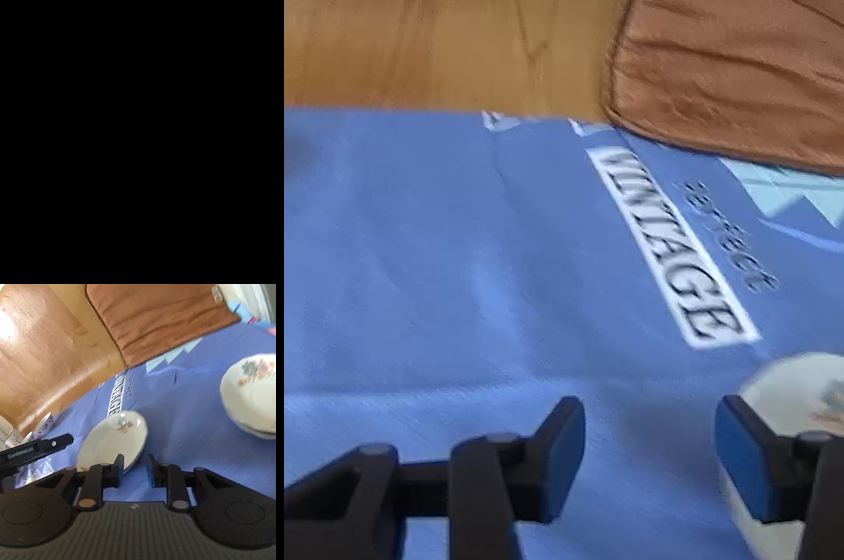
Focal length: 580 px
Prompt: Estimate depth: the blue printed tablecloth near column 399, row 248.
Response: 25.3 cm

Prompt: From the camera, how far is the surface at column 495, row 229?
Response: 27.5 cm

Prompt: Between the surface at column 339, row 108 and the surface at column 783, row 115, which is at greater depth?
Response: the surface at column 783, row 115

